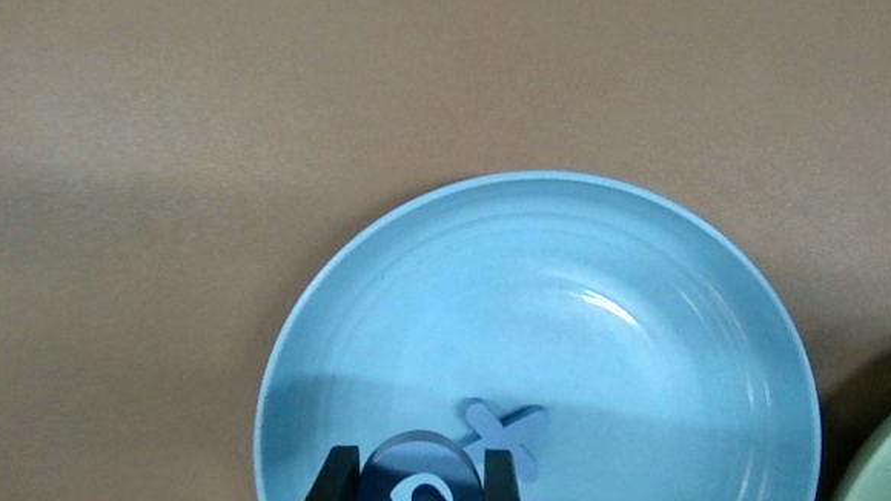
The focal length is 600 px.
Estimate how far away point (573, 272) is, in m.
0.220
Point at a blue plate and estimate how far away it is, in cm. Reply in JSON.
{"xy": [570, 294], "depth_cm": 22.2}
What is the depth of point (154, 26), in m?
0.219
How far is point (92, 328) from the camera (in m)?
0.228
